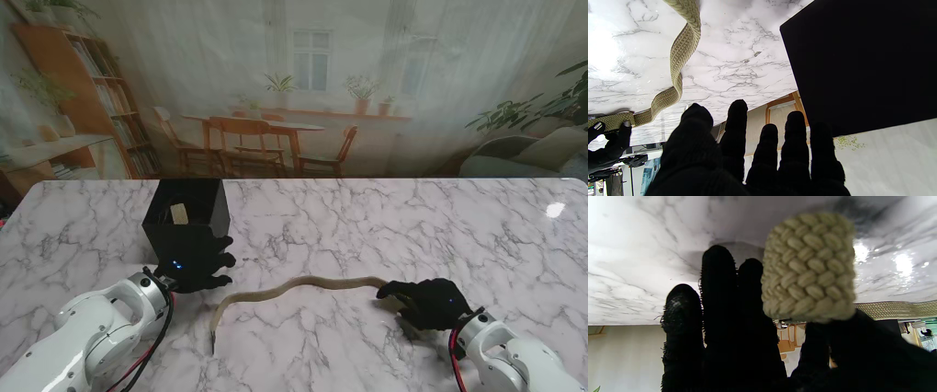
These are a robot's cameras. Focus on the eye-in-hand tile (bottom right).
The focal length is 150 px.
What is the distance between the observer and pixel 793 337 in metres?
0.77

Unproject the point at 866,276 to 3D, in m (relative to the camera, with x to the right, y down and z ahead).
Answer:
(0.096, -0.018, 0.133)

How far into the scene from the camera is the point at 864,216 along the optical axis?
2.43 inches

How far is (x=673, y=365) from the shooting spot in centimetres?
9.5

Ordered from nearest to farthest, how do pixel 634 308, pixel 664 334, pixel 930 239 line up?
pixel 930 239 → pixel 634 308 → pixel 664 334

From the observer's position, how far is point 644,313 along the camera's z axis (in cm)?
24.7

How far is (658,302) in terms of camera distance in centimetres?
17.8

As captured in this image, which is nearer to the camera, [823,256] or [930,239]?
[823,256]

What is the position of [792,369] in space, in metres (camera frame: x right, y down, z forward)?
(0.159, 0.347, 0.701)

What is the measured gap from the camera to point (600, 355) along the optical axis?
1.249ft

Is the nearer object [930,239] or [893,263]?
[930,239]

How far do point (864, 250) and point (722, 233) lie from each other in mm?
83

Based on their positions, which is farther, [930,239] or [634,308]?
[634,308]

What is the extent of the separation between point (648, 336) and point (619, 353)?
77 mm

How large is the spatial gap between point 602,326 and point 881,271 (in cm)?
63.0

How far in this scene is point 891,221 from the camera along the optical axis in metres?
0.07

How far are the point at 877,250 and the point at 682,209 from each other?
0.10 m

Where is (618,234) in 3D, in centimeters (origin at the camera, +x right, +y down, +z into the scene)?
(-6.0, -2.6, 6.3)

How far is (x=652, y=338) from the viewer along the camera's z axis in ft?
1.46

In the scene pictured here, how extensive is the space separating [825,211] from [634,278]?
0.13 meters

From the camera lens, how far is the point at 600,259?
0.08 metres

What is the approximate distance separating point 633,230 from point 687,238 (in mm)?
20

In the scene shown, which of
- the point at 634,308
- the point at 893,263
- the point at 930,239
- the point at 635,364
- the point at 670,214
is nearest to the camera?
the point at 670,214
